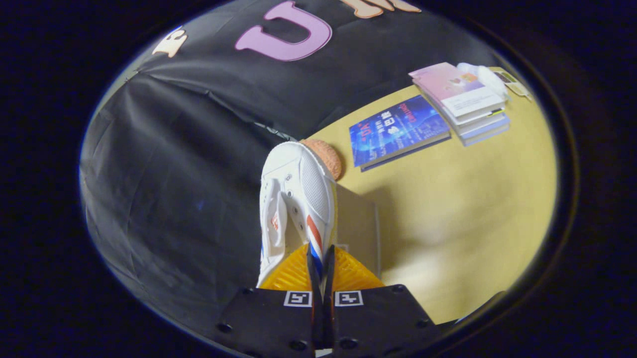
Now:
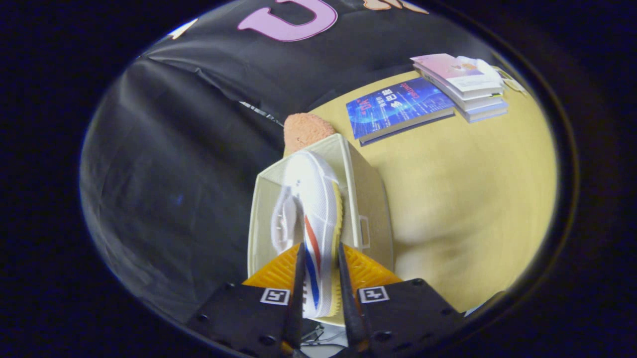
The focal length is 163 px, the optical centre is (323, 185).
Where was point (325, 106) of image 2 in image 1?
[331, 129]
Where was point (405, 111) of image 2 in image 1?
[401, 138]
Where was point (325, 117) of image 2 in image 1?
[330, 141]
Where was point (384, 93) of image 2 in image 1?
[383, 117]
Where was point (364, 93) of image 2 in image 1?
[365, 115]
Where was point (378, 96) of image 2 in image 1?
[377, 120]
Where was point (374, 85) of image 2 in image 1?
[375, 106]
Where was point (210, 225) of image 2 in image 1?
[233, 237]
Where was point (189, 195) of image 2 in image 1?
[213, 211]
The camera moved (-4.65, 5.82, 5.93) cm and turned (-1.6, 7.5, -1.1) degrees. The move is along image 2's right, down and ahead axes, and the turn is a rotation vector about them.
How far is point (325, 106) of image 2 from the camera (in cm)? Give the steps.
Match in image 1: (331, 129)
Lens distortion: too large to triangulate
Depth ≈ 57.1 cm
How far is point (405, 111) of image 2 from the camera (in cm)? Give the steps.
Match in image 1: (401, 138)
Lens distortion: too large to triangulate
Depth ≈ 30.4 cm
